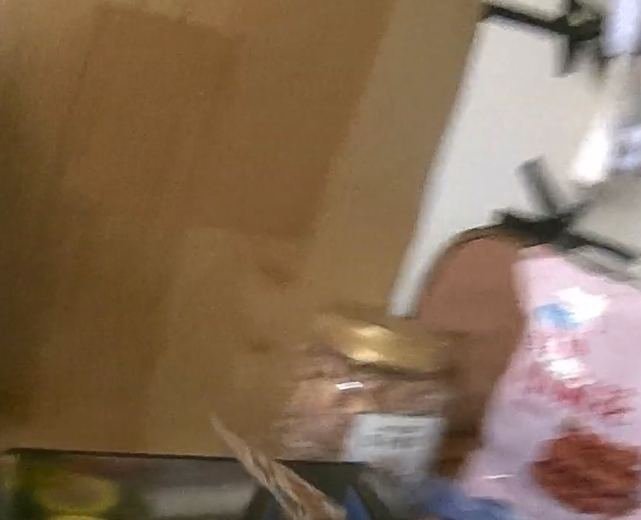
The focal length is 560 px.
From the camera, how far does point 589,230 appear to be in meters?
0.503

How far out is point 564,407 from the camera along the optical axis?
415 mm

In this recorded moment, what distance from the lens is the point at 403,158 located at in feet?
1.320

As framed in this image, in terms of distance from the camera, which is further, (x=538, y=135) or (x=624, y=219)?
(x=624, y=219)

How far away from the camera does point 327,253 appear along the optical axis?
401 millimetres

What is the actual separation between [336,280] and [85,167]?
0.640 ft

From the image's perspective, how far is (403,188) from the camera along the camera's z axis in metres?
0.410

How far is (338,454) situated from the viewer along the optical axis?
328mm

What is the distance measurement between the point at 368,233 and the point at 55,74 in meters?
0.243

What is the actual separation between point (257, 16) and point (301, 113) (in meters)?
0.072

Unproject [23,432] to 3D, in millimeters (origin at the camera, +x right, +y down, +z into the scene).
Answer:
(-209, 112, 334)

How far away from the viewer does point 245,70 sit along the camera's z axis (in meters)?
0.335

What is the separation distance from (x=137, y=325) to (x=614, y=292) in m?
0.374

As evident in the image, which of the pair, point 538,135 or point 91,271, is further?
point 538,135

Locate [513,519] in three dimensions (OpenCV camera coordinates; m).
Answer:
(0.166, 0.214, 0.413)

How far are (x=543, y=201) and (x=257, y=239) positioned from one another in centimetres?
26.1

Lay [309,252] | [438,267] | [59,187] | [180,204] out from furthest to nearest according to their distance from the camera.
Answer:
[438,267] > [309,252] > [180,204] > [59,187]

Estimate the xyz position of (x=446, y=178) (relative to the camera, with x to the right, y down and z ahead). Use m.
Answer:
(0.098, -0.066, 0.427)

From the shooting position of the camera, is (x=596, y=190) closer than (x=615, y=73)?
No

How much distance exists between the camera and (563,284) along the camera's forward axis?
0.430 meters

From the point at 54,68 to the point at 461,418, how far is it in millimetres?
422

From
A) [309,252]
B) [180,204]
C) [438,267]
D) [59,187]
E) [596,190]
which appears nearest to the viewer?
[59,187]

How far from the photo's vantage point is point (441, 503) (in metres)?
0.415
